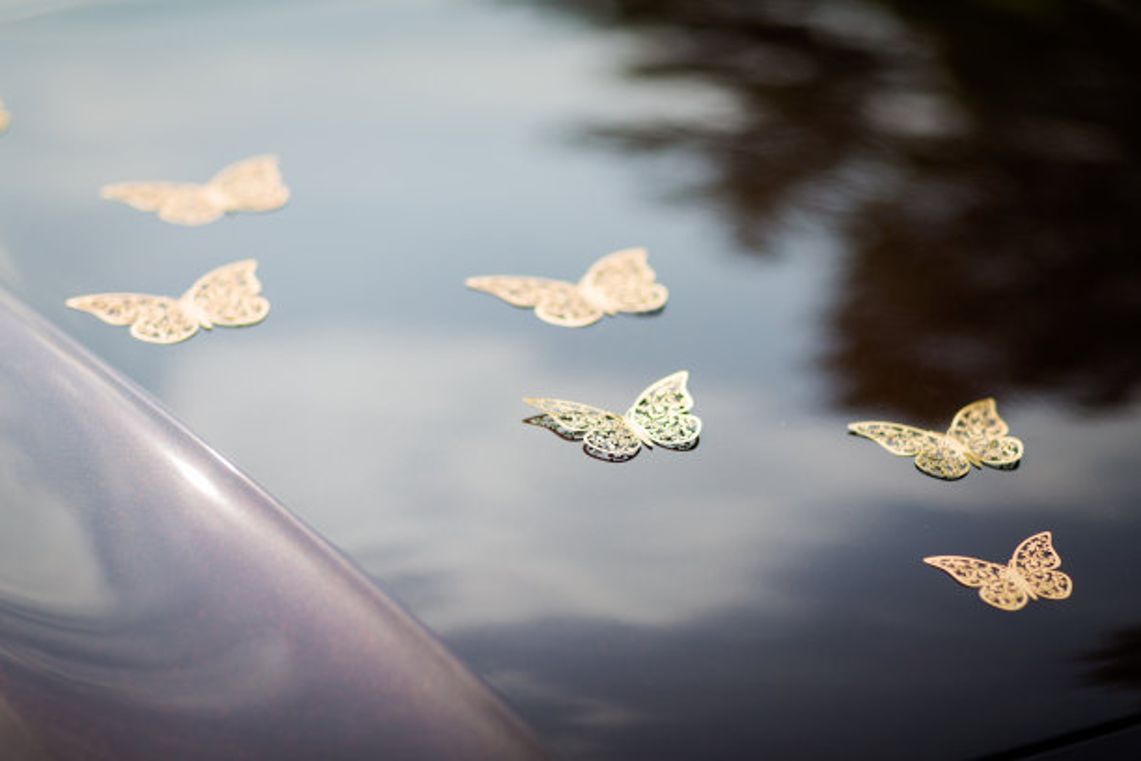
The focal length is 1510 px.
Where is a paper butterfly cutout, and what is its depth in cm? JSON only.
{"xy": [185, 310], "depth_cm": 69.6}
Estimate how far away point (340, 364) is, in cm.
66.9
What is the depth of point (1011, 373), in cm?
68.6
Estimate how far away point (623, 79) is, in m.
0.887
